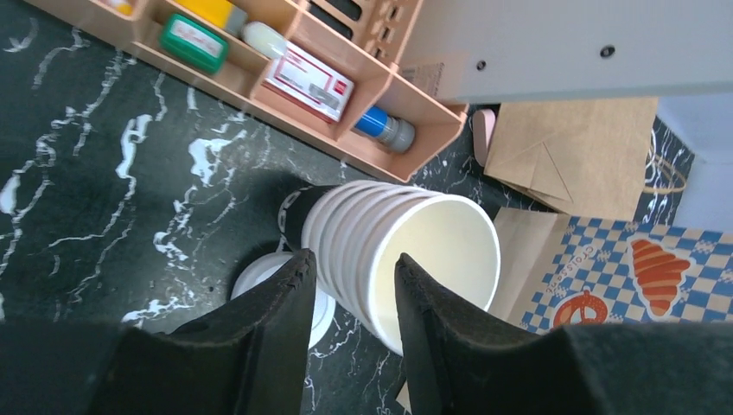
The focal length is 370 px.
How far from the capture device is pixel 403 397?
17.61 inches

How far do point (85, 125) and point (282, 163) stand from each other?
0.492 ft

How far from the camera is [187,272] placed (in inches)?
12.45

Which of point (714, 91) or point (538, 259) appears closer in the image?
point (714, 91)

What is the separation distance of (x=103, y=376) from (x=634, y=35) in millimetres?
291

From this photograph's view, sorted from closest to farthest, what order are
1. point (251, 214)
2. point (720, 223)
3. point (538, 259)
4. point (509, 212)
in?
point (251, 214) → point (538, 259) → point (509, 212) → point (720, 223)

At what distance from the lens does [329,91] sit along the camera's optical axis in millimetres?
311

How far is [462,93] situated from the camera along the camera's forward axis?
30.0cm

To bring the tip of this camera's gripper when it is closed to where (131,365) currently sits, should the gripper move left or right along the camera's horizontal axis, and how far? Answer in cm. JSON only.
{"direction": "left", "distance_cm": 2.0}

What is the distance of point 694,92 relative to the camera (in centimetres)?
20.6

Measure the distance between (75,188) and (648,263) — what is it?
0.461 metres

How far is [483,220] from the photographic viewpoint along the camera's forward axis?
20.3cm

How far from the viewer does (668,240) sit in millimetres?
313

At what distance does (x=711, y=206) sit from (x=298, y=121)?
0.864m

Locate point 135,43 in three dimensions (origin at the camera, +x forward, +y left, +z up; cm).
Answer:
(24.4, 14.8, 11.1)

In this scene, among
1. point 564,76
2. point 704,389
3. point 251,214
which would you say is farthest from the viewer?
point 251,214

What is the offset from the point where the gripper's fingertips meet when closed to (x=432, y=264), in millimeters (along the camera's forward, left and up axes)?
(85, -48, -15)

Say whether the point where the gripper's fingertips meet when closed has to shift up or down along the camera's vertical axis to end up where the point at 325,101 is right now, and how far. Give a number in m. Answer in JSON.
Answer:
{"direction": "up", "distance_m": 0.109}

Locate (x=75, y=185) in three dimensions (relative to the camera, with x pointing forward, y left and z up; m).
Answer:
(0.271, 0.209, 0.019)

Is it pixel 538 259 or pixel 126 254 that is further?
pixel 538 259

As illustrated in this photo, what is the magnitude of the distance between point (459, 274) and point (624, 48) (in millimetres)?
169

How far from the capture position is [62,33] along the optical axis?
0.256 metres

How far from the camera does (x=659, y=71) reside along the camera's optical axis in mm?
210

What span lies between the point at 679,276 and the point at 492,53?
22.9 centimetres

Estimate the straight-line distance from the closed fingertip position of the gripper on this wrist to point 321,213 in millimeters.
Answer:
85

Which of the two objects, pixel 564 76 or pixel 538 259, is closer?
pixel 564 76

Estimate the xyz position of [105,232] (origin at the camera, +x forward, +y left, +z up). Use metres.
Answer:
(0.284, 0.195, -0.016)
